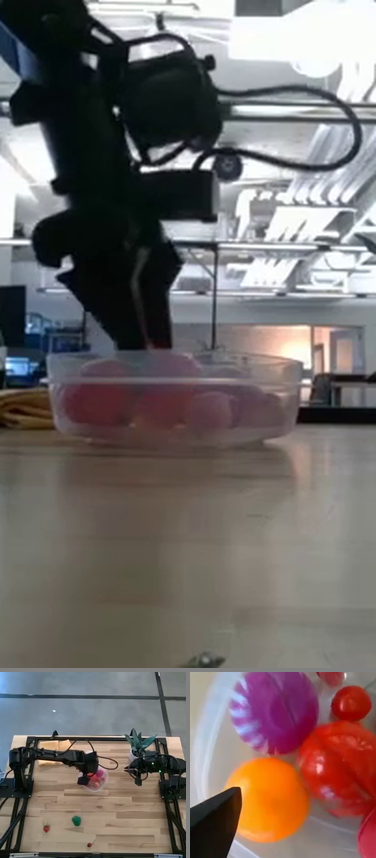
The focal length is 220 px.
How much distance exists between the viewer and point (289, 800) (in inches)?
5.05

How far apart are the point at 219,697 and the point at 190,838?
128 millimetres

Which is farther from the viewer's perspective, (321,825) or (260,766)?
(321,825)

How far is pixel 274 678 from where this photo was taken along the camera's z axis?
11.8 centimetres

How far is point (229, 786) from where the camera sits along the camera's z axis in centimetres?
13.9

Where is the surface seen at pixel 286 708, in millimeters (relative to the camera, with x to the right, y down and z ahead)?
(2, -31, 118)

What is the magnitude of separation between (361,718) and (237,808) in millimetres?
92

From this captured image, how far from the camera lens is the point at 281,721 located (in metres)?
0.119

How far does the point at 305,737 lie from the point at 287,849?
0.287 ft

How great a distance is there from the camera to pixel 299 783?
0.131 m

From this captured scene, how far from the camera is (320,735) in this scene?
118 mm

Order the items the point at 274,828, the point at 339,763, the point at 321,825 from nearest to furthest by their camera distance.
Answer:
the point at 339,763 → the point at 274,828 → the point at 321,825

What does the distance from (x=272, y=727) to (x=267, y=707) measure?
0.44 inches

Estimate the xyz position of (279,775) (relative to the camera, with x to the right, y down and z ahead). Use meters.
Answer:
(-0.002, 0.006, 0.129)

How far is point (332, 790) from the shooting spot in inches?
4.45

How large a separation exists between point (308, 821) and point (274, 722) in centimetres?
8.0

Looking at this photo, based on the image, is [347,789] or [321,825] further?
[321,825]

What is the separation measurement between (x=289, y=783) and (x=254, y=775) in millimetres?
21

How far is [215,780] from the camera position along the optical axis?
6.78 inches

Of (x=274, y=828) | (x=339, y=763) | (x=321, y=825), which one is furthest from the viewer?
(x=321, y=825)

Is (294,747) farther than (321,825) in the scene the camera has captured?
No

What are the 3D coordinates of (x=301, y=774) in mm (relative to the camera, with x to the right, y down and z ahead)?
(11, 5, 124)

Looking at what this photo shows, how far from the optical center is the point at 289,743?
125mm
